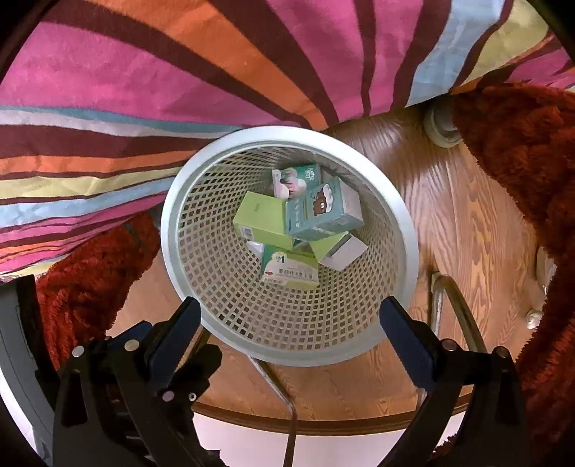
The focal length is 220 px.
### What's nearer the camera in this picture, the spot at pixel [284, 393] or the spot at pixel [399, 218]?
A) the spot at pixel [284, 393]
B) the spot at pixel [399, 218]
B

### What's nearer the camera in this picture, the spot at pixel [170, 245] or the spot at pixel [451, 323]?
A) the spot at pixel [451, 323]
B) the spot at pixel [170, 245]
B

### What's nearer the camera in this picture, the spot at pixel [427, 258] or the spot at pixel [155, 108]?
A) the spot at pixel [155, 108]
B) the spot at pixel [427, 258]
A

